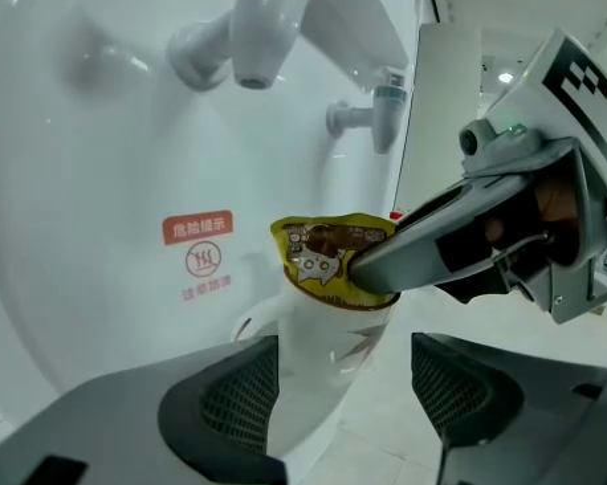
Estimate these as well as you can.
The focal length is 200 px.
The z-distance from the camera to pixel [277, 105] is 113 mm.
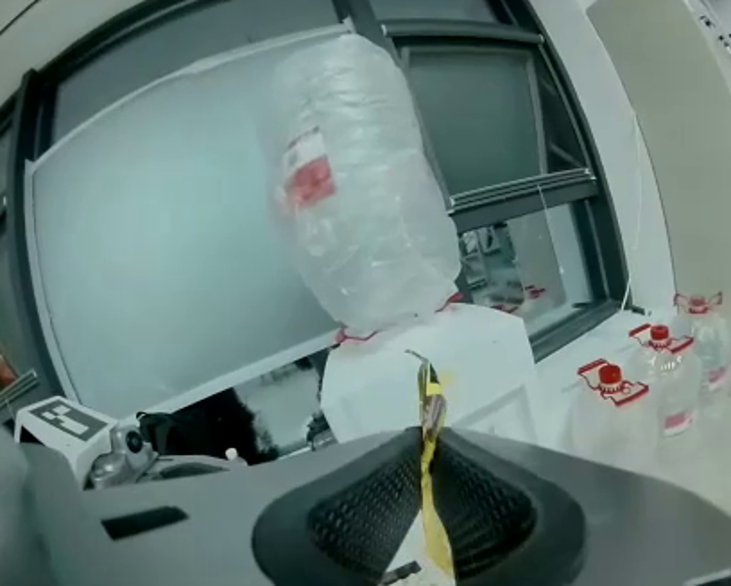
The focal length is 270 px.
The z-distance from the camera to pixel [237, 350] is 986 mm.
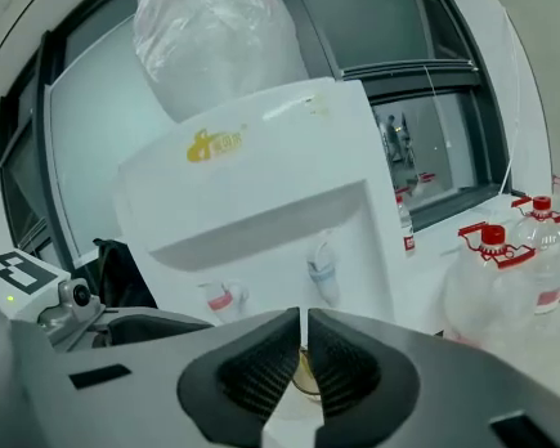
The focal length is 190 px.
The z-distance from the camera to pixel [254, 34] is 164 mm.
